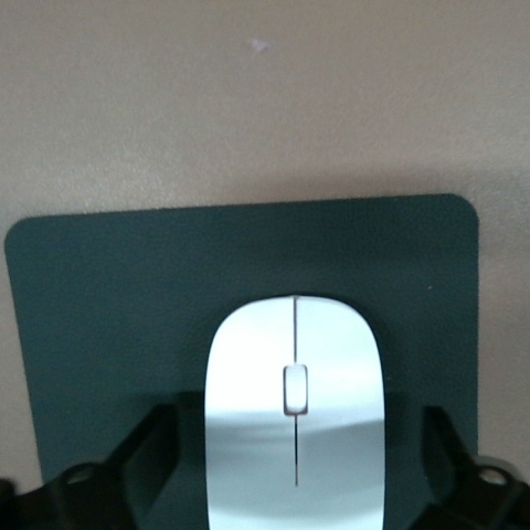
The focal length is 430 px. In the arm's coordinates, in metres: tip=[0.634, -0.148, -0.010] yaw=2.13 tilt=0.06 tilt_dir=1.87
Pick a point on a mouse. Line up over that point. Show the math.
Mouse: at (293, 415)
Going straight down, the gripper lands at: (300, 431)
Error right in the image ~ -0.002 m
Error up in the image ~ 0.020 m
Image right, in the arm's axes = (cos(yaw), sin(yaw)) = (cos(2.13), sin(2.13)) = (-0.531, 0.848)
Image up, in the arm's axes = (-sin(yaw), cos(yaw)) = (-0.848, -0.531)
Move = error right * image right + error up * image up = -0.002 * (-0.531, 0.848) + 0.020 * (-0.848, -0.531) = (-0.016, -0.012) m
Target = tip + move = (0.634, -0.148) + (-0.016, -0.012) = (0.618, -0.160) m
Distance to move = sqrt((-0.016)**2 + (-0.012)**2) = 0.02000 m
Lined up already (within 0.02 m)? 0.02000 >= 0.02, so no
